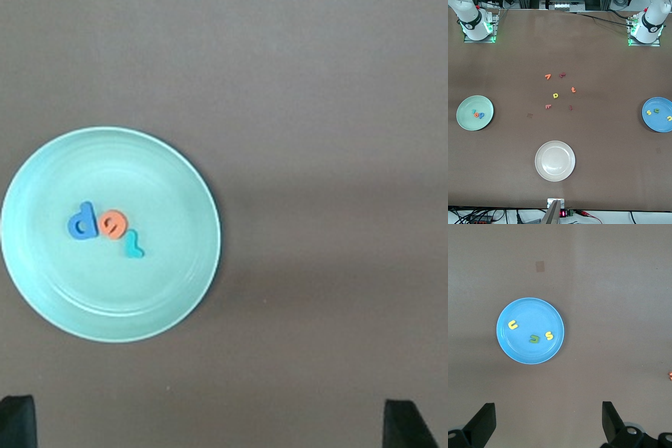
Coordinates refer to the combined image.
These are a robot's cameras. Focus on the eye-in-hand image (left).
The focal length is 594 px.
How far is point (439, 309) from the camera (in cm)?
55.4
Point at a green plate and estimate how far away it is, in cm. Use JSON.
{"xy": [106, 297], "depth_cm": 55.7}
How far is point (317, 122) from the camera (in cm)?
52.9
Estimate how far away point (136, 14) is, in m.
0.519
